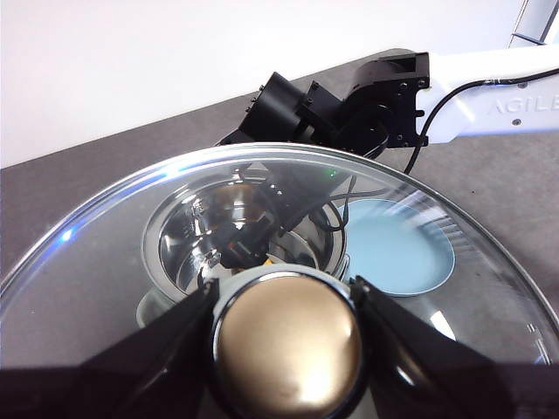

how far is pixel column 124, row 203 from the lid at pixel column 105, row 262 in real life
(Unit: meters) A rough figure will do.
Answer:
Approx. 0.03 meters
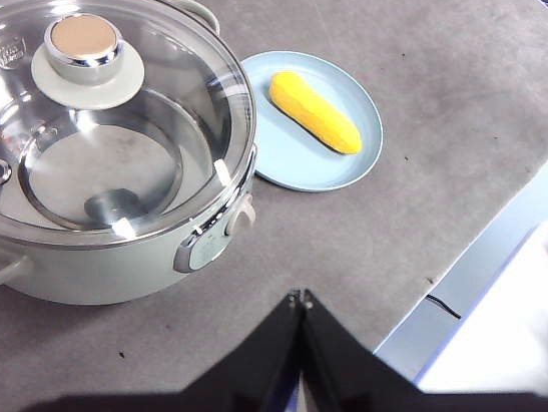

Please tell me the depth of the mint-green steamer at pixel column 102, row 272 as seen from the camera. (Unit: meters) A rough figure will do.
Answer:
Approx. 0.32 meters
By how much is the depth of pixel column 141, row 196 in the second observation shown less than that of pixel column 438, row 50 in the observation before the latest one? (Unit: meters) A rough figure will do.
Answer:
0.88 meters
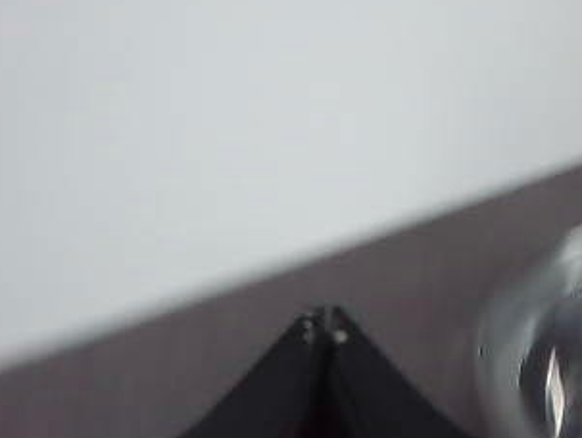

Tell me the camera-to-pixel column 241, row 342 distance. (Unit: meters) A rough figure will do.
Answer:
Approx. 0.76 meters
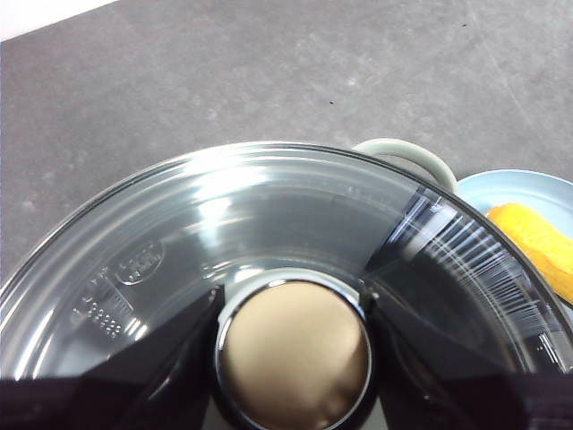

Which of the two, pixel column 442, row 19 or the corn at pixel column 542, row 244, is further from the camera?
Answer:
Pixel column 442, row 19
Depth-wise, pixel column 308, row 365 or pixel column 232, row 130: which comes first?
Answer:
Pixel column 308, row 365
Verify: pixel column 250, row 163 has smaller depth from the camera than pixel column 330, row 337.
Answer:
Nope
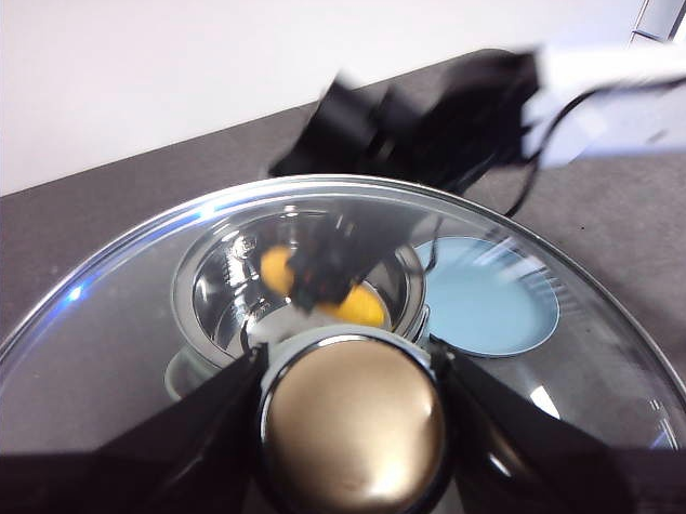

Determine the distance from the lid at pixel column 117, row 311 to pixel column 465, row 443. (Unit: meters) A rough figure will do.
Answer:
Approx. 0.13 meters
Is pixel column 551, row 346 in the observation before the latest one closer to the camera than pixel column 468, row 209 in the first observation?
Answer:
Yep
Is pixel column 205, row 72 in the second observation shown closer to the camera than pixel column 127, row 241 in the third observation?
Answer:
Yep
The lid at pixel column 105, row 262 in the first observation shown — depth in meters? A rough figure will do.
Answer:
Approx. 0.18 meters
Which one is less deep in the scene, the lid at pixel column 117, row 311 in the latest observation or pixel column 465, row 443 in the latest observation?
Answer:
Pixel column 465, row 443 in the latest observation
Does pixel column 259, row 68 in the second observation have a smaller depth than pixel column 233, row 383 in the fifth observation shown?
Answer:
Nope
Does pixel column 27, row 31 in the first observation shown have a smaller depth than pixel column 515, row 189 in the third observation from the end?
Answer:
Yep
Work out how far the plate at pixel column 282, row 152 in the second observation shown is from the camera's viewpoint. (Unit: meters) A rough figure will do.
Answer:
Approx. 0.52 meters
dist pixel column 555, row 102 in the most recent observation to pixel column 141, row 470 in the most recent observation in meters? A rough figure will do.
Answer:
Approx. 0.33 meters
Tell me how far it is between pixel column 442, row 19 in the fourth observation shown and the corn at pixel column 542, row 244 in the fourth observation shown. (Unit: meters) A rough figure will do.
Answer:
Approx. 0.33 meters
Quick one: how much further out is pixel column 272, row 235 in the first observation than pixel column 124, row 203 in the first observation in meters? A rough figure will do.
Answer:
Approx. 0.04 meters
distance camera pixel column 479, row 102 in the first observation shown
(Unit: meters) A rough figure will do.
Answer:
Approx. 0.33 meters
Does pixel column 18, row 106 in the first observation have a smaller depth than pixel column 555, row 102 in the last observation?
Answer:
Nope
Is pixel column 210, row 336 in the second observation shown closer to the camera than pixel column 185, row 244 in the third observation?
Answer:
Yep
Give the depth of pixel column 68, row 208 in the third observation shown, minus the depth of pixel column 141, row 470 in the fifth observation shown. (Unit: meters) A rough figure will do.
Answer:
0.73 meters
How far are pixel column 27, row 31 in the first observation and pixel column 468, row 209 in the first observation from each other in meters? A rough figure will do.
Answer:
Approx. 0.80 meters
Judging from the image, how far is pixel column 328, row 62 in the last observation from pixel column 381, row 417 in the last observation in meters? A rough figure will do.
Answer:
Approx. 0.94 meters
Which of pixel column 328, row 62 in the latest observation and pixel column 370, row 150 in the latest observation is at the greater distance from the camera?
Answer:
Pixel column 328, row 62 in the latest observation
